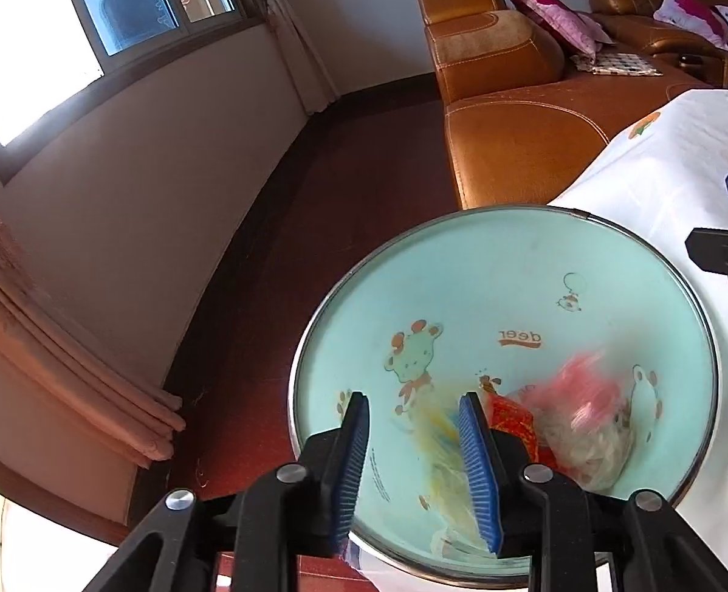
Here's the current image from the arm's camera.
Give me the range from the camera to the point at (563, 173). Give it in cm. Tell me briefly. The point at (563, 173) has a depth from the camera of 67.1 cm.
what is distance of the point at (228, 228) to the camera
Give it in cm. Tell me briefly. The camera is separated from the point at (228, 228) by 144.5 cm.
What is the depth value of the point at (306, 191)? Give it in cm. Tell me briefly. The point at (306, 191) sits 181.2 cm from the camera.
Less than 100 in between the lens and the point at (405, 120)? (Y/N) Y
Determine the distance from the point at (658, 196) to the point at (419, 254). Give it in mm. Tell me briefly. The distance from the point at (658, 196) to the point at (419, 254) is 181 mm.
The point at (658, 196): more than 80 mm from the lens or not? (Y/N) Y
